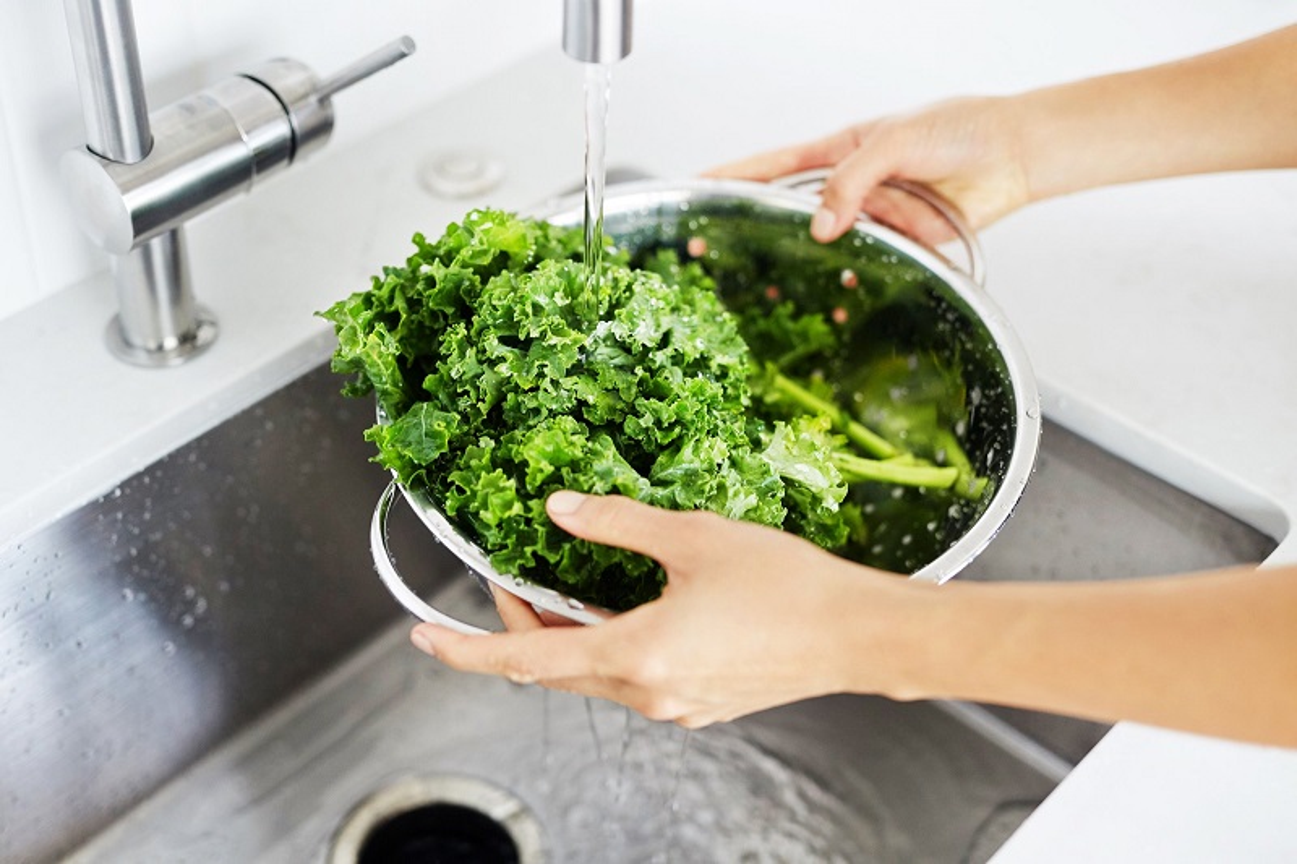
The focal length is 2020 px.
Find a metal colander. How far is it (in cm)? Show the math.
Position in the image: (900, 328)
Edges: (385, 493), (1012, 333)
Size in pixels = √((1012 − 385)² + (493 − 333)²) = 647 px
Real size ≈ 25.8 cm
Distance from the camera = focal length × real size ÷ size in pixels = 2020 × 25.8 ÷ 647 = 80.6 cm
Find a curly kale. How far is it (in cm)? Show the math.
Position in the image: (589, 401)
Edges: (321, 313), (949, 483)
Size in pixels = √((949 − 321)² + (483 − 313)²) = 651 px
Real size ≈ 22.8 cm
Distance from the camera = focal length × real size ÷ size in pixels = 2020 × 22.8 ÷ 651 = 70.7 cm
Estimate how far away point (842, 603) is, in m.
0.624
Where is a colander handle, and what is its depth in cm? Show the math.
Position in the image: (921, 195)
Edges: (780, 177), (981, 245)
Size in pixels = √((981 − 780)² + (245 − 177)²) = 212 px
Real size ≈ 8.8 cm
Distance from the camera = focal length × real size ÷ size in pixels = 2020 × 8.8 ÷ 212 = 83.8 cm
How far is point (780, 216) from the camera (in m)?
0.817
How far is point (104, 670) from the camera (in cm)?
81.3
